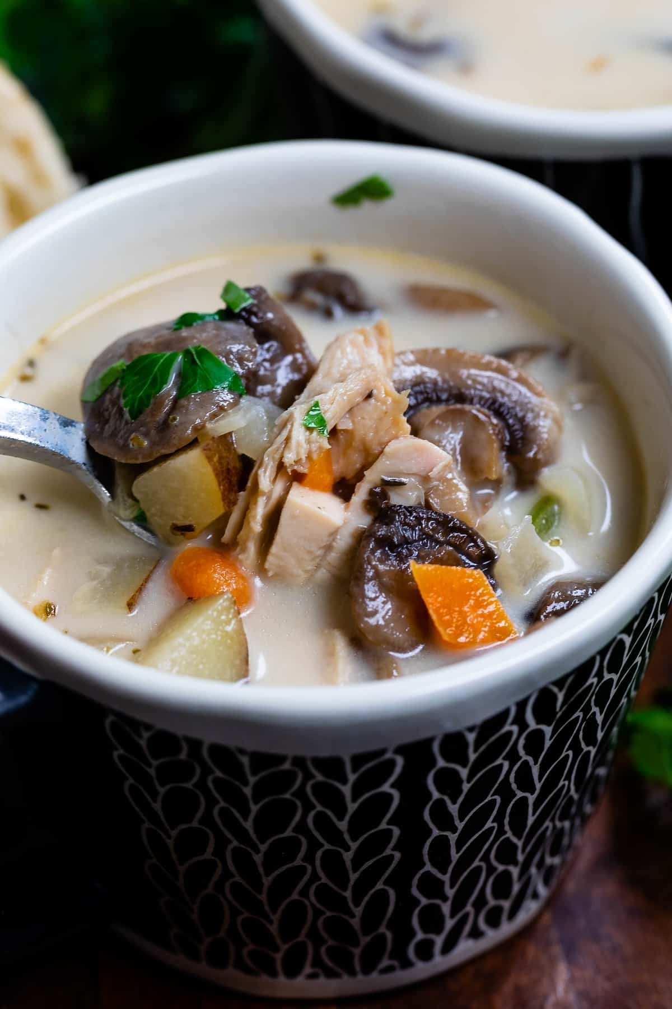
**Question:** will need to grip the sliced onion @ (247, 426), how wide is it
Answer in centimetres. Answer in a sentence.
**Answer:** The real-world width of the sliced onion @ (247, 426) is close to 0.9 centimeters.

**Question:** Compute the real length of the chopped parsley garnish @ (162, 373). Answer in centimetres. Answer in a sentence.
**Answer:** In the real world, the longest dimension of the chopped parsley garnish @ (162, 373) is about 2.3 centimeters.

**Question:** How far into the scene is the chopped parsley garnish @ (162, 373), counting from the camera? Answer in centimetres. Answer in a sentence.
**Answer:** From the look of it, the chopped parsley garnish @ (162, 373) is 27.4 centimeters from the camera.

